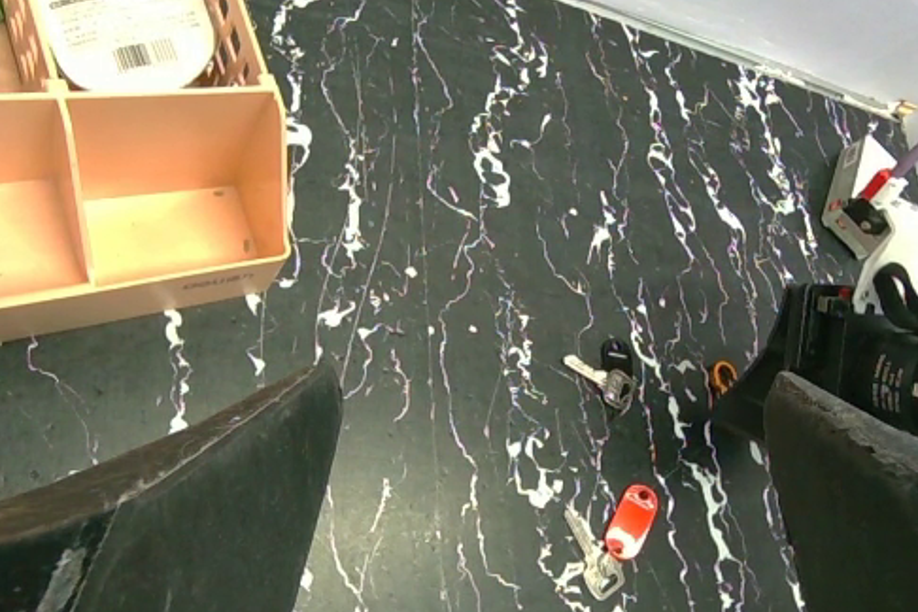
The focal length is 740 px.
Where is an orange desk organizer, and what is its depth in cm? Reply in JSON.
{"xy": [119, 204], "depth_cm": 35.4}
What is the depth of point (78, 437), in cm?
31.3
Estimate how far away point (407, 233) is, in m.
0.44
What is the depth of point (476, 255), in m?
0.46
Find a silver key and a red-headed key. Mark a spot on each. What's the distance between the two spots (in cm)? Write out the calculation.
Silver key: pixel (601, 571), depth ≈ 42.2 cm
Red-headed key: pixel (631, 524), depth ≈ 44.0 cm
Difference across the image ≈ 2.9 cm
Depth difference = 44.0 - 42.2 = 1.8 cm
Distance = √(difference across the image² + depth difference²) = √(2.9² + 1.8²) = 3.4 cm
